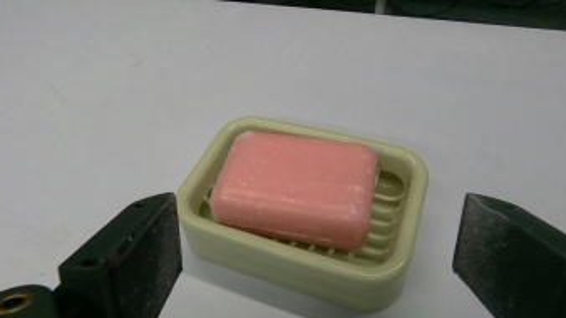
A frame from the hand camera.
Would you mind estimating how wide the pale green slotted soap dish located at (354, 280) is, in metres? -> 0.120 metres
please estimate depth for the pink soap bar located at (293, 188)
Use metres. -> 0.171 metres
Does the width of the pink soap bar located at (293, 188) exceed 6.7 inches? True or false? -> false
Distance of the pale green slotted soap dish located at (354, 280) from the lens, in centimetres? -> 15.9 centimetres
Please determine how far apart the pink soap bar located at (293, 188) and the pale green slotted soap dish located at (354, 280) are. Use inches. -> 2.0 inches
